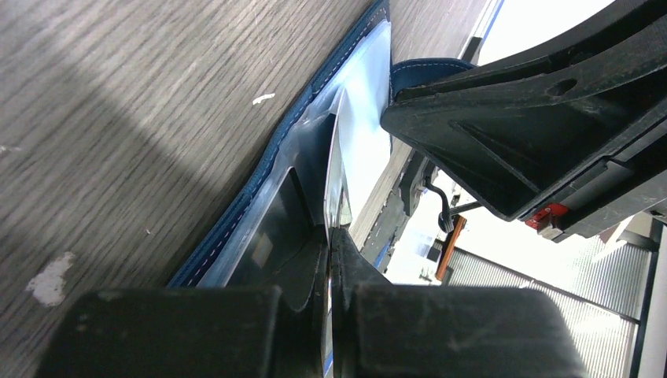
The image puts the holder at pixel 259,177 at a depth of 0.105 metres.
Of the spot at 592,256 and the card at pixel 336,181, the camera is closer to the card at pixel 336,181.
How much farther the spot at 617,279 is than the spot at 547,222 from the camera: 3.127 metres.
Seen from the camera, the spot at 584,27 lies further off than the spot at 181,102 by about 0.061 metres.
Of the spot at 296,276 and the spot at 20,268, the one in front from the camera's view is the spot at 20,268.
